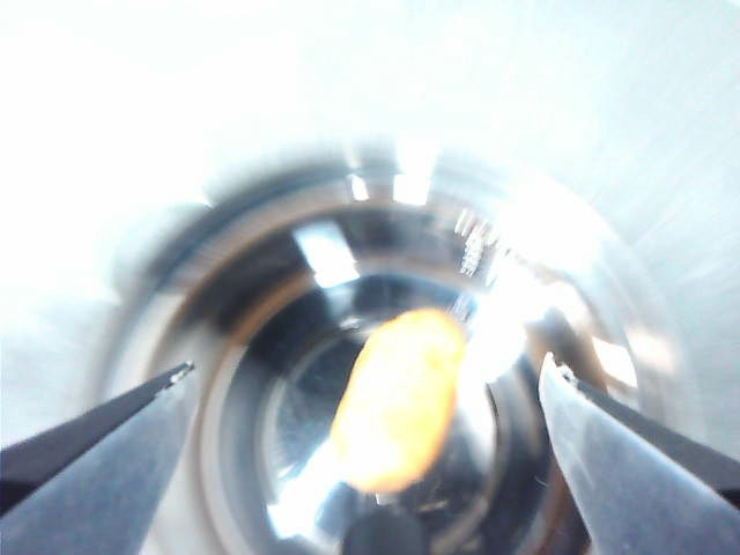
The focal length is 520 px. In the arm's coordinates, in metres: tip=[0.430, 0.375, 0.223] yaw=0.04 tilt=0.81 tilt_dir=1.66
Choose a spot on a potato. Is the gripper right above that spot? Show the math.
Potato: pixel (397, 405)
Going straight down, the gripper lands at: (390, 436)
Error right in the picture ~ 0.004 m
Error up in the picture ~ 0.014 m
Picture right, in the arm's axes = (cos(yaw), sin(yaw)) = (cos(0.04), sin(0.04)) = (0.999, 0.040)
Picture up, in the arm's axes = (-sin(yaw), cos(yaw)) = (-0.040, 0.999)
Move = error right * picture right + error up * picture up = 0.004 * (0.999, 0.040) + 0.014 * (-0.040, 0.999) = (0.003, 0.014) m
Target = tip + move = (0.430, 0.375) + (0.003, 0.014) = (0.433, 0.389) m
Length of the move = sqrt(0.003**2 + 0.014**2) = 0.014 m
Lined up (within 0.02 m)? 0.014 < 0.02, so yes
